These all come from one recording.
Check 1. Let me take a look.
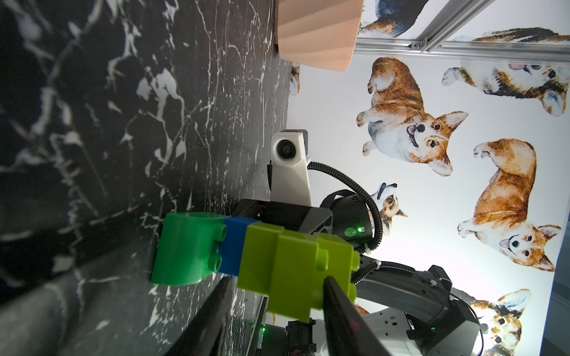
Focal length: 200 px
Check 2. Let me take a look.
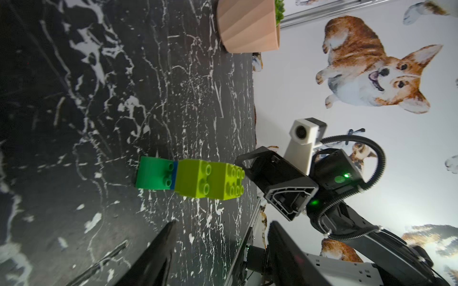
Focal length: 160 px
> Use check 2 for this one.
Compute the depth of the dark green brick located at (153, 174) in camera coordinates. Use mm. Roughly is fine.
169 millimeters
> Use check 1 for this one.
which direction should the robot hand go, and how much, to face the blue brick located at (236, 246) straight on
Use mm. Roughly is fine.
25 millimeters left, 2 millimeters up
